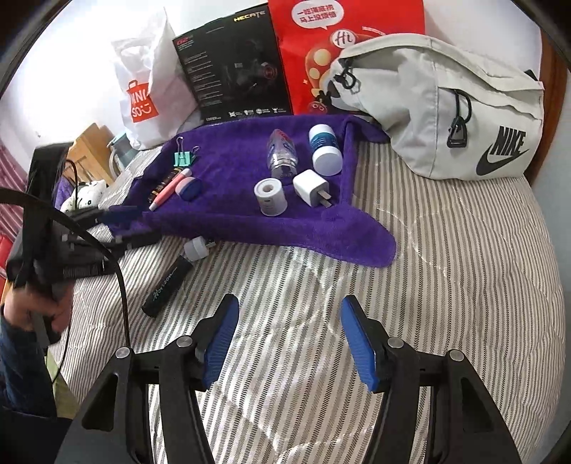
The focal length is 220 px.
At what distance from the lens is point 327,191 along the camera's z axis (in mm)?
225

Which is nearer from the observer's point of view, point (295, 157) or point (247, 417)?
point (247, 417)

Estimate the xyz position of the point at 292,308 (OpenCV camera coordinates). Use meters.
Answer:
(0.002, 0.057, 0.185)

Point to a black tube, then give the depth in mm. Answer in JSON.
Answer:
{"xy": [168, 286], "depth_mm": 208}

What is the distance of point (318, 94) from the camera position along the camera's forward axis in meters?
0.298

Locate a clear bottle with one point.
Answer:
(282, 154)

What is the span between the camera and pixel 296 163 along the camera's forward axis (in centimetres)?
24.7

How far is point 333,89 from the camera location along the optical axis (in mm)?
281

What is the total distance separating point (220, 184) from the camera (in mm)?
287

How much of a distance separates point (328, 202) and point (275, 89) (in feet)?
0.871

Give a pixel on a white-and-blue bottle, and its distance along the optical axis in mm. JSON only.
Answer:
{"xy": [325, 150], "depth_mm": 232}

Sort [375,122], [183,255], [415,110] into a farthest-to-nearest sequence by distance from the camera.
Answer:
[375,122] → [183,255] → [415,110]

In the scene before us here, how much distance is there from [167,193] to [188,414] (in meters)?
0.325

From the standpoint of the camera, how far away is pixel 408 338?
0.150 m

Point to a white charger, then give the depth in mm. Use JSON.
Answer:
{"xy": [312, 187], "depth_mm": 214}

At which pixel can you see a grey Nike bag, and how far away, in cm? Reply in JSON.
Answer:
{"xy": [446, 107], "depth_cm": 15.1}

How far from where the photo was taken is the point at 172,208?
28.4cm

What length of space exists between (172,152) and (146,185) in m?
0.087

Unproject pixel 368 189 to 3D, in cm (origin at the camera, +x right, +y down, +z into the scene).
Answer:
(9.3, -6.3, 24.2)

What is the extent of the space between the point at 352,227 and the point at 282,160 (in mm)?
123

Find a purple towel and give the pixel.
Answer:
(232, 214)

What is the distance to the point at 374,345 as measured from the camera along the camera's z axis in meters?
0.074

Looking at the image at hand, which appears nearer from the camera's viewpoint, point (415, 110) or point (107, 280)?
point (415, 110)
